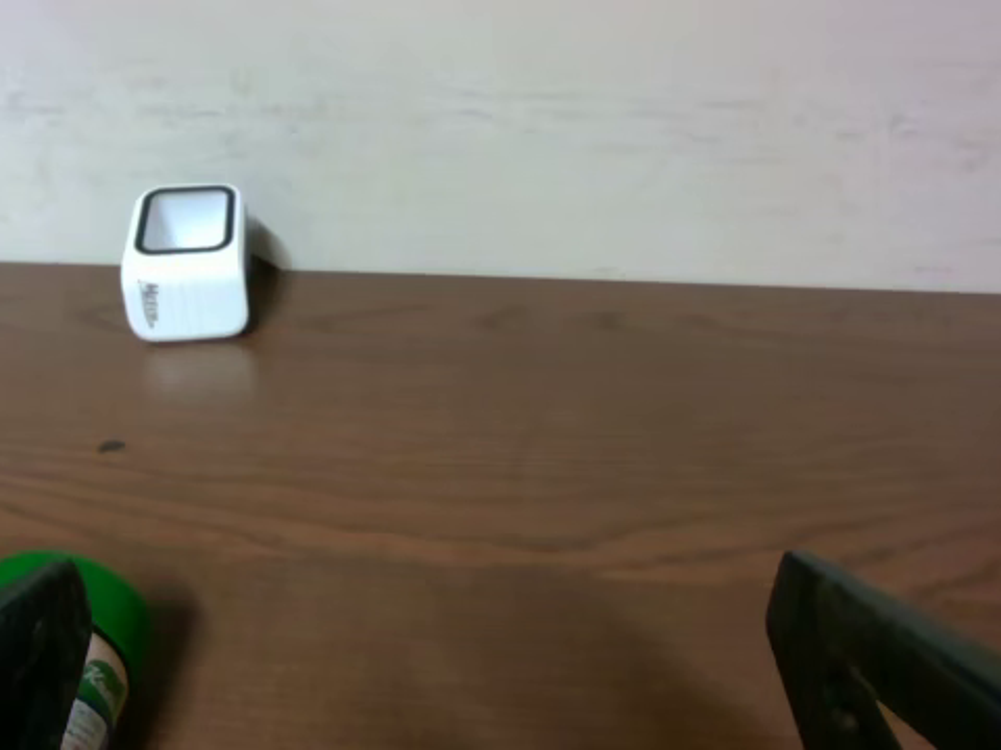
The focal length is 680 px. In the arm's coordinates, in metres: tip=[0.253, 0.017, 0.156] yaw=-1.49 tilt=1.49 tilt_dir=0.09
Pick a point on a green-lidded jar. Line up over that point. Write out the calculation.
Green-lidded jar: at (121, 626)
Spot straight below the gripper: below the picture
Error right in the picture ~ -0.110 m
Error up in the picture ~ 0.096 m
Picture right, in the arm's axes = (cos(yaw), sin(yaw)) = (cos(-1.49), sin(-1.49)) = (0.081, -0.997)
Picture up, in the arm's axes = (-sin(yaw), cos(yaw)) = (0.997, 0.081)
Move = error right * picture right + error up * picture up = -0.110 * (0.081, -0.997) + 0.096 * (0.997, 0.081) = (0.087, 0.117) m
Goal = tip + move = (0.253, 0.017) + (0.087, 0.117) = (0.340, 0.134) m
Distance to move = sqrt(0.087**2 + 0.117**2) = 0.146 m
Lined up before the move (within 0.02 m)? 0.146 >= 0.02, so no
